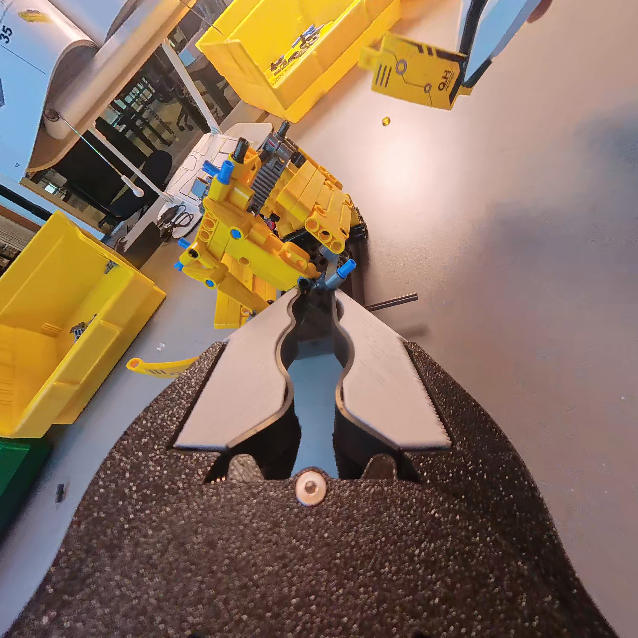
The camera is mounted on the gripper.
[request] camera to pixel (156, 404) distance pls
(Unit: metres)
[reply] 0.073 m
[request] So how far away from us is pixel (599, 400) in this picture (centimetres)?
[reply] 11.0 cm
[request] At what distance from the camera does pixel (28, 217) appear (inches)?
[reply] 75.1 in
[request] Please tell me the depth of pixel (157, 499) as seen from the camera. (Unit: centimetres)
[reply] 5.4 cm
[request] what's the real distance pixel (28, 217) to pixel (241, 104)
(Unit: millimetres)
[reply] 2384 mm
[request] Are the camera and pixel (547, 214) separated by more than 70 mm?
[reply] yes
